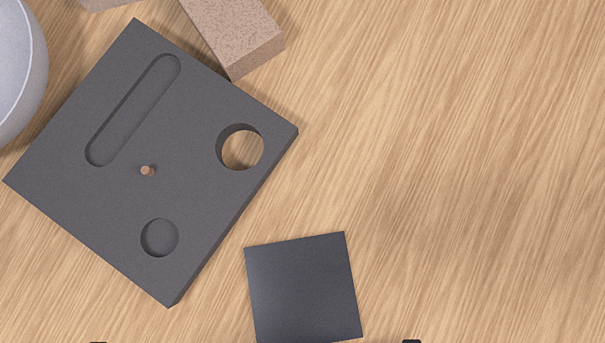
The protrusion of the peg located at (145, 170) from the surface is 0.3 in.
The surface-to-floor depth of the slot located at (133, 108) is 0.2 in.
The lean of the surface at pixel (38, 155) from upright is 90°.
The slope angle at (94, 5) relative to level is 90°.
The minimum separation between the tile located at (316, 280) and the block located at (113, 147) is 0.7 in.
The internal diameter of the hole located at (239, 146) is 1.5 in.
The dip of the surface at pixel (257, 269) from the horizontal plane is 0°.
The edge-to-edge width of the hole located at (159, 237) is 1.2 in.
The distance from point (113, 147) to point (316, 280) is 7.7 in.
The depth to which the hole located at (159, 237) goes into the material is 0.3 in.
